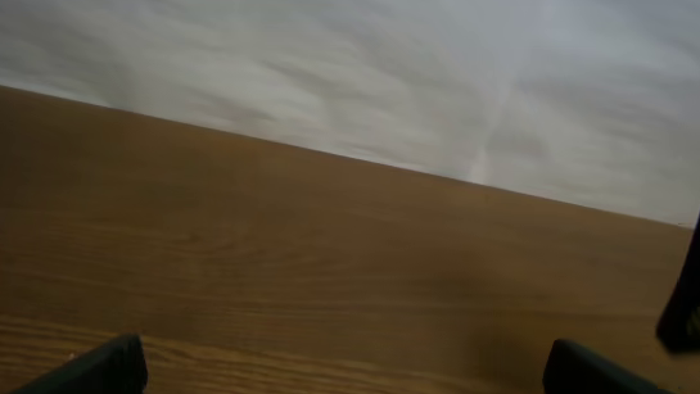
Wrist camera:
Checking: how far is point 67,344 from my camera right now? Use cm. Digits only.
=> 26
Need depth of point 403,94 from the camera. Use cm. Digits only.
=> 60
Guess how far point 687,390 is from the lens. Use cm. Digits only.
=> 37
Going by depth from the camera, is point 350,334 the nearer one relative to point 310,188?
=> Yes.
